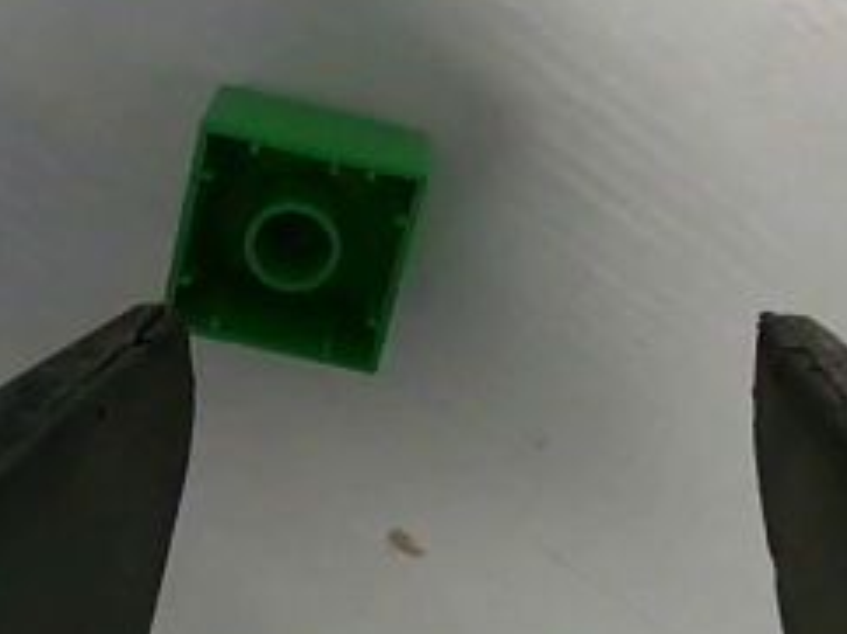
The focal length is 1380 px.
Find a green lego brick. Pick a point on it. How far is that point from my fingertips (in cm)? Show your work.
Where the fingertips would meet: pixel (466, 343), depth ≈ 14.9 cm
Green lego brick: pixel (306, 194), depth ≈ 18.9 cm
Ahead = object depth - fingertip depth = 18.9 - 14.9 = 4.0 cm
Right of the fingertips ≈ -2.4 cm
Down from the fingertips ≈ -1.6 cm
Straight-line distance = √(ahead² + right² + down²) = √(4.0² + (-2.4)² + (-1.6)²) = 4.9 cm
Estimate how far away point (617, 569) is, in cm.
23.9
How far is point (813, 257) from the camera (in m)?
0.22
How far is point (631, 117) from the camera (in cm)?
21.1
